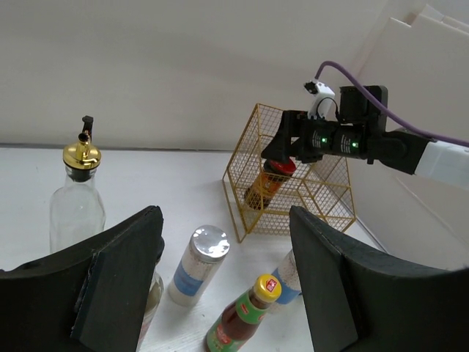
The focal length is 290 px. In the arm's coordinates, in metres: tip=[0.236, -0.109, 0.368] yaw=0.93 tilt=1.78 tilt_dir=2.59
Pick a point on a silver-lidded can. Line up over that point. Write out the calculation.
Silver-lidded can: at (207, 248)
Spot straight below the gripper: below the image
Error right in the image ≈ 0.046 m
Error up in the image ≈ 0.152 m
Image right, in the arm's axes = (cos(yaw), sin(yaw)) = (cos(0.93), sin(0.93)) = (0.598, 0.802)
Image up, in the arm's axes = (-sin(yaw), cos(yaw)) = (-0.802, 0.598)
Move = error right × image right + error up × image up = 0.046 × (0.598, 0.802) + 0.152 × (-0.802, 0.598) = (-0.094, 0.128) m
Goal = tip + move = (0.236, -0.109) + (-0.094, 0.128) = (0.142, 0.019) m
Length of the move = √((-0.094)² + 0.128²) = 0.159 m
Lined up already (within 0.02 m)? 0.159 ≥ 0.02, so no
